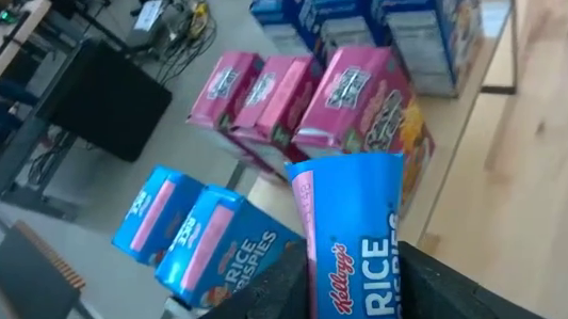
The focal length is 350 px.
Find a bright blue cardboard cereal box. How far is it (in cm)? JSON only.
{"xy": [230, 240], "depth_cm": 22.2}
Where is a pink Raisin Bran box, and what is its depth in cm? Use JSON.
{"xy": [363, 117], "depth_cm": 21.0}
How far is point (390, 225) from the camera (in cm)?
8.8
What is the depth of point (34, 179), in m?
2.53
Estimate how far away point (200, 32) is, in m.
2.76
